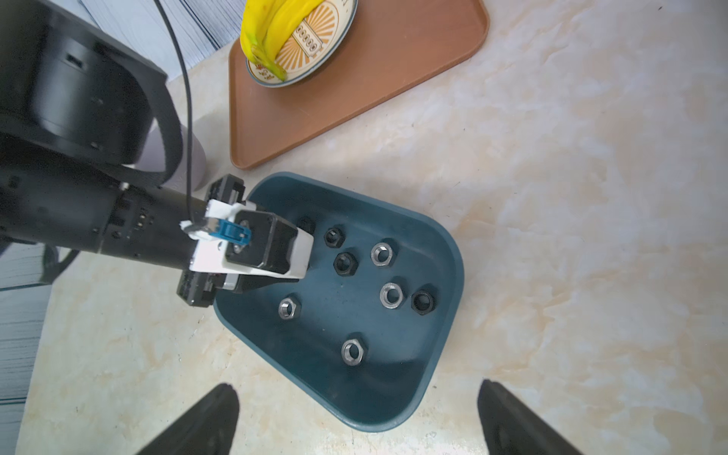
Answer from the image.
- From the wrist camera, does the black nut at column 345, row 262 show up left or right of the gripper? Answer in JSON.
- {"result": "left"}
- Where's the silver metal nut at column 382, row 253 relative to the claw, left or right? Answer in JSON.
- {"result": "right"}
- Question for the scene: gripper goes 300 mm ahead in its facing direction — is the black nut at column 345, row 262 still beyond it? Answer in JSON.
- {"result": false}
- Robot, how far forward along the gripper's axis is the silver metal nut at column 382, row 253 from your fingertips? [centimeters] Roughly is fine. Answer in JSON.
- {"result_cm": 18}
